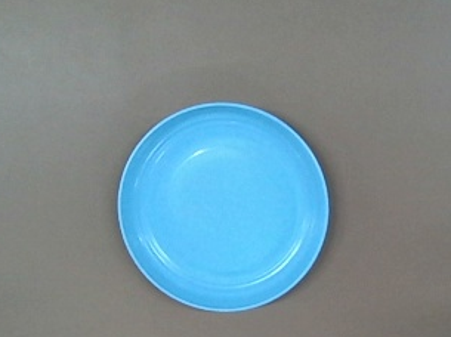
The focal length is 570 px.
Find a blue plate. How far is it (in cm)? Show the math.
Pixel: (224, 207)
Endpoints: (149, 133), (297, 281)
Size in pixels = √((297 - 149)² + (281 - 133)²) = 209 px
Physical size ≈ 20.0 cm
Depth = focal length × physical size / size in pixels = 570 × 20.0 / 209 = 54.5 cm
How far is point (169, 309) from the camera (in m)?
0.59
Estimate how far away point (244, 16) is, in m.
0.52
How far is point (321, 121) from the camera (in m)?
0.54
